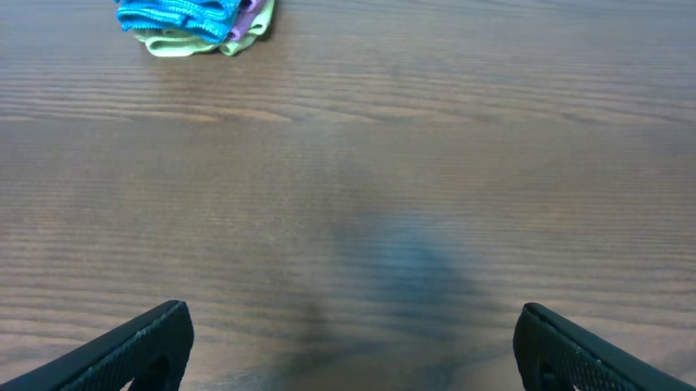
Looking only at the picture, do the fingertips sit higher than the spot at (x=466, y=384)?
yes

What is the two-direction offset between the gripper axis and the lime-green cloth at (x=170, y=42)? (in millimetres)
left by 177, up by 56

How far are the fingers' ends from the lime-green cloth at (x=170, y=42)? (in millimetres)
356

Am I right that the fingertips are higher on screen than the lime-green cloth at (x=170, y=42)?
no

